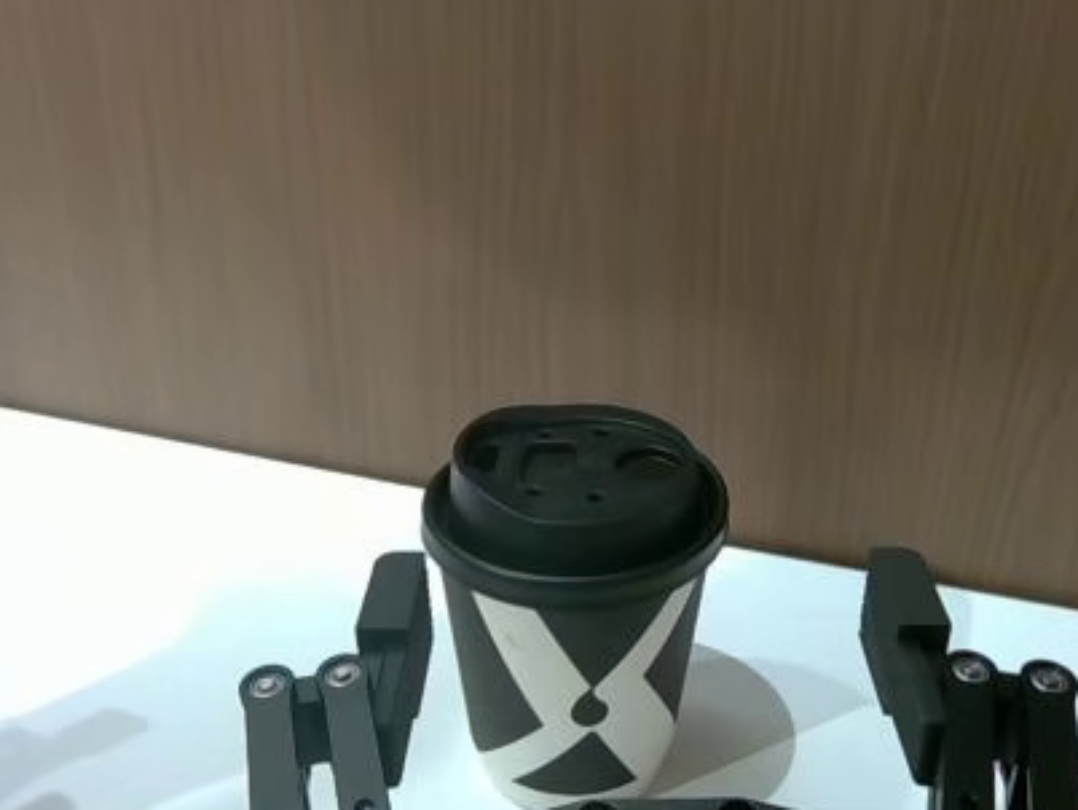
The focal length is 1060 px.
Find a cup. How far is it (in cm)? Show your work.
Location: (572, 518)
Edge pixels: (449, 606), (698, 606)
Apparent span = 698 - 449 = 249 px
Physical span ≈ 7.1 cm
Distance = focal length × physical span / apparent span = 1060 × 7.1 / 249 = 30.2 cm
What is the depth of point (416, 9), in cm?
42.4
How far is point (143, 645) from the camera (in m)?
0.396
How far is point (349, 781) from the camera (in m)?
0.139
